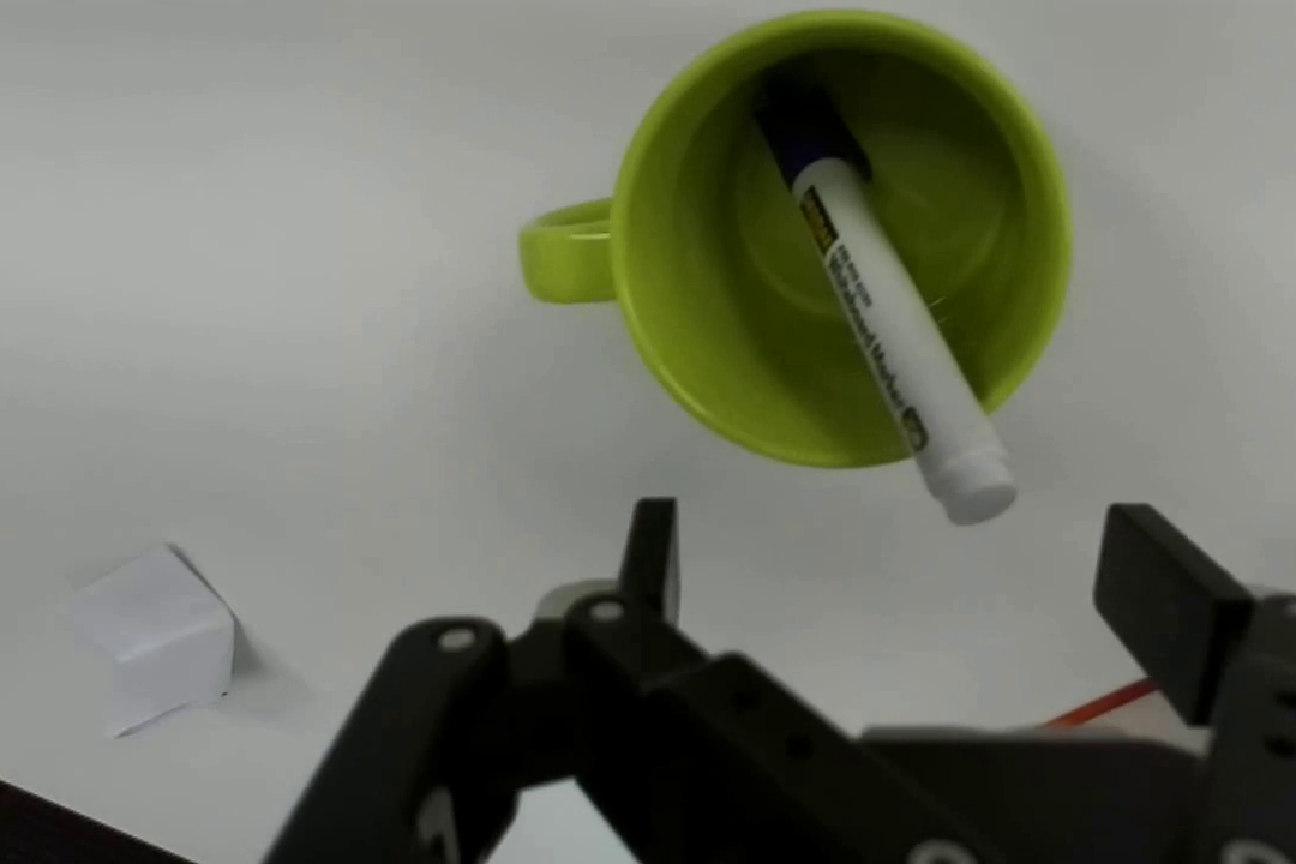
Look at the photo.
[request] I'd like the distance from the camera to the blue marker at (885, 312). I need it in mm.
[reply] 169 millimetres
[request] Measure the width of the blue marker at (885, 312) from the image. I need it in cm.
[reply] 1.5 centimetres
